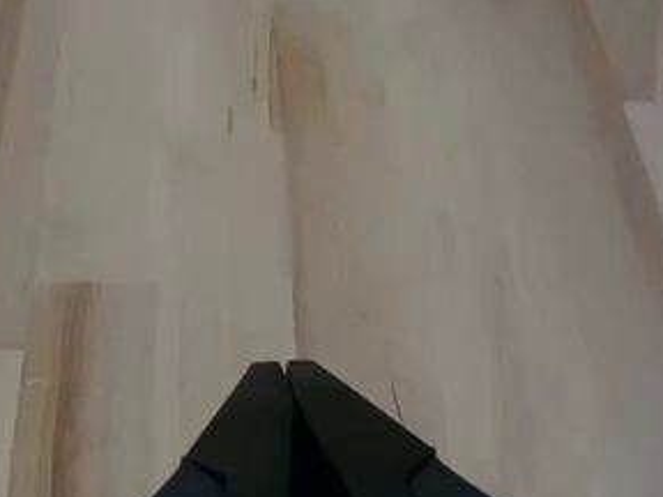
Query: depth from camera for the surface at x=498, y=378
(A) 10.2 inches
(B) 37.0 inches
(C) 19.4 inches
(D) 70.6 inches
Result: A
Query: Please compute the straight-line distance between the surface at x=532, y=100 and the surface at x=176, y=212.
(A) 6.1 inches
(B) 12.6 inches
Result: A
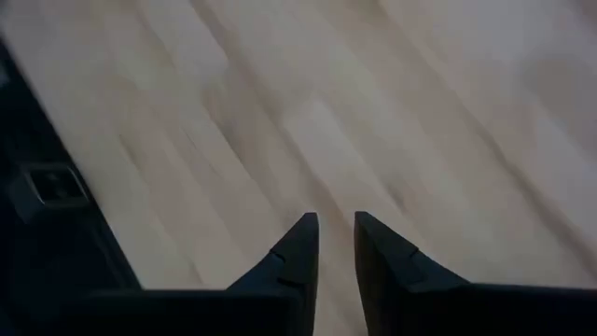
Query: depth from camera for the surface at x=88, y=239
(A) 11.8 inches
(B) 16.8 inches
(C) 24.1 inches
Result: A
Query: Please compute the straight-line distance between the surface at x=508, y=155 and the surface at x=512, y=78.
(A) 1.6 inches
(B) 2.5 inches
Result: B
